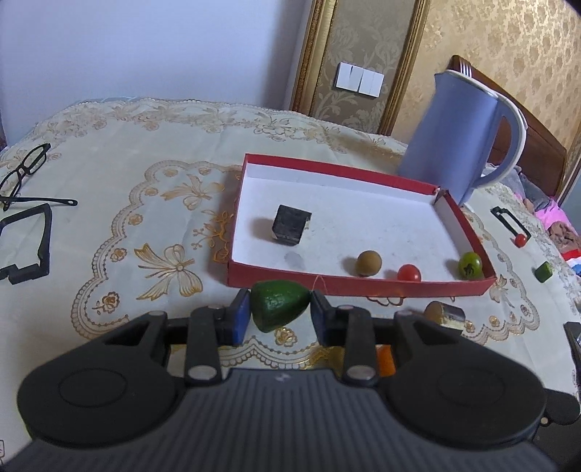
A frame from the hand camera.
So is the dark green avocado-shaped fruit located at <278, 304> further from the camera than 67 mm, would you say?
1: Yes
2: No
1: Yes

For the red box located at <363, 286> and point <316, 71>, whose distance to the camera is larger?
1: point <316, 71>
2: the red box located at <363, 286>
1: point <316, 71>

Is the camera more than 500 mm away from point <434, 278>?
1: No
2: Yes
1: No

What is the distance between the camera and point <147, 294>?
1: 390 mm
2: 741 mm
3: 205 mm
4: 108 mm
3: 205 mm

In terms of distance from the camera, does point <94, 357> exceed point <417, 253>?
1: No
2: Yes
1: No

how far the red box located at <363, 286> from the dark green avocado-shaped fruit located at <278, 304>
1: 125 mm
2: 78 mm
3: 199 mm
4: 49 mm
1: 125 mm

